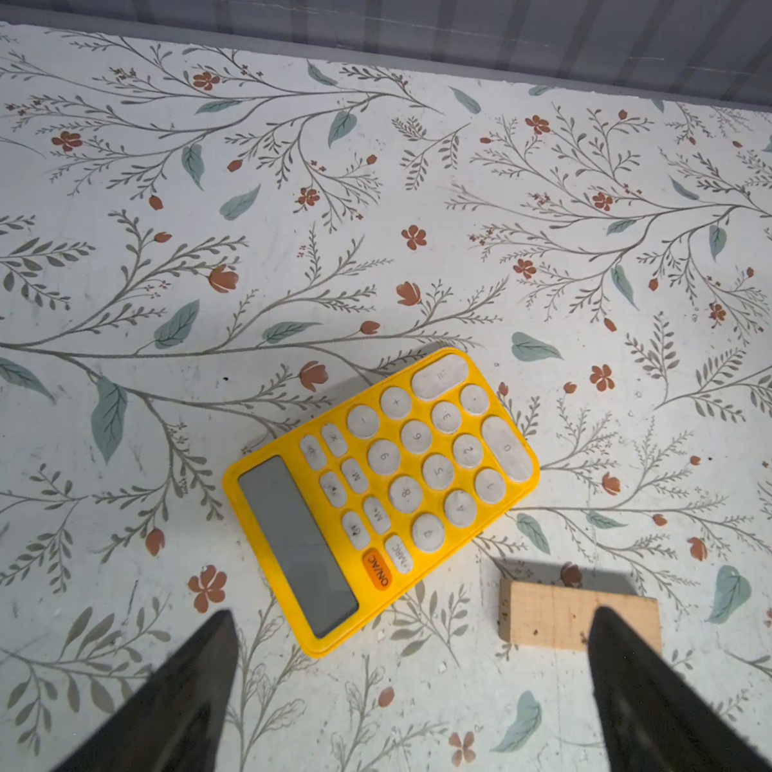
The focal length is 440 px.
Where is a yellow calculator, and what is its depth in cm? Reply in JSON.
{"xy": [381, 494], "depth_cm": 20.6}
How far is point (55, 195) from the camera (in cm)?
24.6
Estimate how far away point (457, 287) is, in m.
0.270
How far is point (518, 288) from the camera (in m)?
0.278
